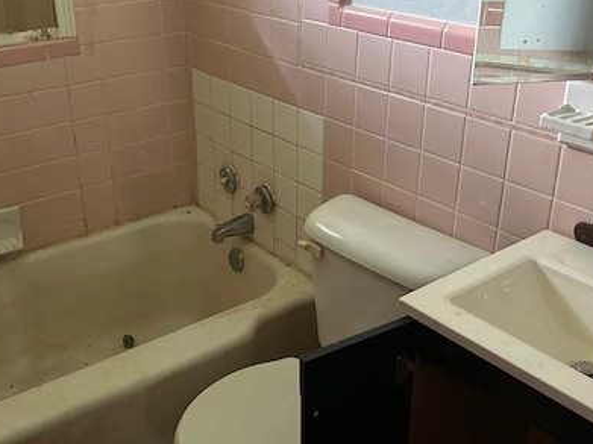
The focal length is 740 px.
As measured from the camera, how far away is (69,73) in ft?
6.87

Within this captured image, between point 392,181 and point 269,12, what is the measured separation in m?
0.56

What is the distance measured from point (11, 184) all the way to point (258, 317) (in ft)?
2.71

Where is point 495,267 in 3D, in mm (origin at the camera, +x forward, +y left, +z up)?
(1335, -348, -80)

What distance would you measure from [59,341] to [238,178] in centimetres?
76

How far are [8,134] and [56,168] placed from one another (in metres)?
0.19

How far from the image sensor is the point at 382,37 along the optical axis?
63.8 inches

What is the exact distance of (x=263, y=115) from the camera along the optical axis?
2046 mm

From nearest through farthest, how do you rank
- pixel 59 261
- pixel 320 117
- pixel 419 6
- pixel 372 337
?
pixel 372 337 < pixel 419 6 < pixel 320 117 < pixel 59 261

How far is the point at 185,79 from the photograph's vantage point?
2.33 metres

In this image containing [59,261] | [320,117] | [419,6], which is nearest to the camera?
[419,6]

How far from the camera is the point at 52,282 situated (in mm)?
2239

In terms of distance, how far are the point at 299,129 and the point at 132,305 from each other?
2.88 ft

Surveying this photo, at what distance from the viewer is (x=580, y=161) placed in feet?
4.48

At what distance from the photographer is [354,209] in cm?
170

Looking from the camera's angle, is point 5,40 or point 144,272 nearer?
point 5,40

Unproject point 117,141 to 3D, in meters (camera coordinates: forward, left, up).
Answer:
(2.27, 0.56, 0.25)

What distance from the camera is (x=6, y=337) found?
7.16 feet

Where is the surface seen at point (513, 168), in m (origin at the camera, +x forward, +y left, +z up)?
(1.47, -0.42, 0.10)

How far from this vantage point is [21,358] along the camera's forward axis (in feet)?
7.27

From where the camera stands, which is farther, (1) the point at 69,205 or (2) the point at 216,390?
(1) the point at 69,205

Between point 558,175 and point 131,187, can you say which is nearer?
point 558,175

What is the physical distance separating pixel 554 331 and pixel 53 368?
1507 millimetres
